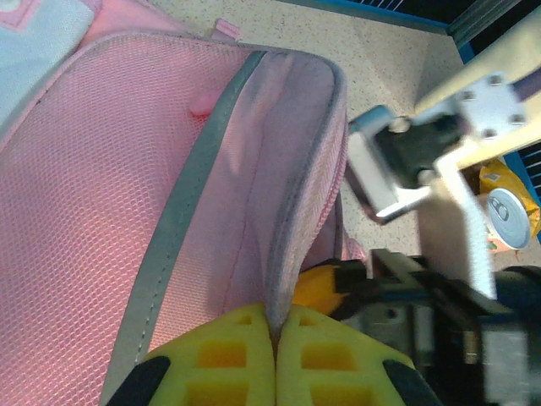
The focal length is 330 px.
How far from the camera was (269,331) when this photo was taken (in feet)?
0.243

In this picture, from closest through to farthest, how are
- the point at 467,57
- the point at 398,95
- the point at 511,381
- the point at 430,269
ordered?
the point at 511,381 → the point at 430,269 → the point at 398,95 → the point at 467,57

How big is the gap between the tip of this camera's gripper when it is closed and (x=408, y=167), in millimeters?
73

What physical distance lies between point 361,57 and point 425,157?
1.329 feet

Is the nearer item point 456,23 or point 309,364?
point 309,364

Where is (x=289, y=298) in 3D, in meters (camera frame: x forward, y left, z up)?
(0.083, -0.005, -0.024)

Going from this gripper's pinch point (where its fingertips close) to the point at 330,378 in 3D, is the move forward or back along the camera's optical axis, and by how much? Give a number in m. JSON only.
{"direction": "back", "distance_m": 0.036}

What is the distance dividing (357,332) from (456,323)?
4.0cm

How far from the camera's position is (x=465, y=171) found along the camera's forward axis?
462 millimetres

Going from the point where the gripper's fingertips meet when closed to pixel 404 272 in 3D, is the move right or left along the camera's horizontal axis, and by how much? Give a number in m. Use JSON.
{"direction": "right", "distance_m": 0.050}

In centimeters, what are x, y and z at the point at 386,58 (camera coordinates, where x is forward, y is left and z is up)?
(49.2, -17.5, 21.6)

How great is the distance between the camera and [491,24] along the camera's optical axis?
1.937ft

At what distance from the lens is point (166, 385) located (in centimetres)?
5.5

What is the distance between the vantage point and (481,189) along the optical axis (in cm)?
42.0

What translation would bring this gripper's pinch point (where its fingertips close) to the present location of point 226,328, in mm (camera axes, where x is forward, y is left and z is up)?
(-18, 11, 6)

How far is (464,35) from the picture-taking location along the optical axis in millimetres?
608

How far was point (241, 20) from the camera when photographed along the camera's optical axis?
1.289 ft

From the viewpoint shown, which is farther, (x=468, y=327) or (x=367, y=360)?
(x=468, y=327)

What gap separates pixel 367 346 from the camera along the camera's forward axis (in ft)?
0.219

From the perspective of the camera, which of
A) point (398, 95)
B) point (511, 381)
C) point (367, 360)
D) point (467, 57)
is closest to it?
point (367, 360)

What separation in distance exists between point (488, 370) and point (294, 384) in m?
0.061

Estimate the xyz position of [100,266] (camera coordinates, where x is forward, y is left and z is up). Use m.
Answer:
(0.157, 0.082, -0.031)

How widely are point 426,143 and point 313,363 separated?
0.286ft

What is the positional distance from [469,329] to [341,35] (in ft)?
1.526

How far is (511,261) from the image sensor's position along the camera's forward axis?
46.3 centimetres

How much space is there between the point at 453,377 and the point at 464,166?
1.383 feet
